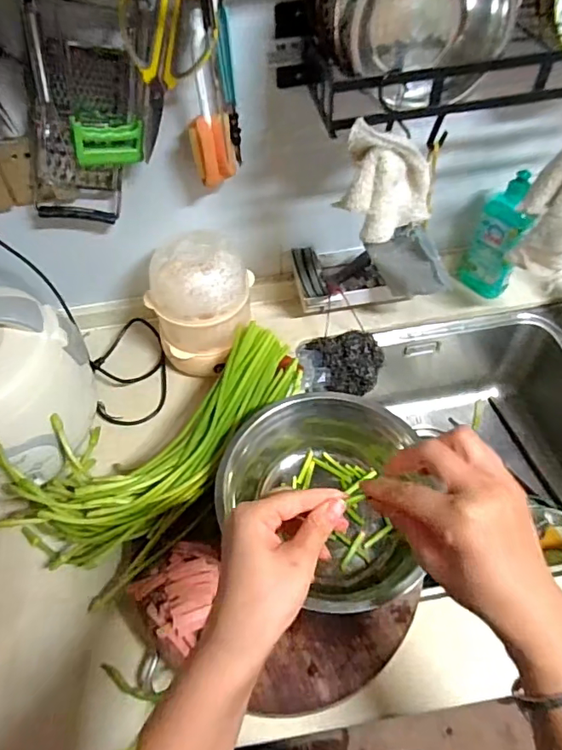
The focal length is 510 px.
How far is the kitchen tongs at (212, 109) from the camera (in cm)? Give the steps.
Edge pixels: (191, 14), (223, 183)
Real size ~ 19.9 cm
Apparent size = sqrt((223 - 191)**2 + (183 - 14)**2) = 172 px
Depth = focal length * real size / apparent size = 510 * 19.9 / 172 = 59.0 cm
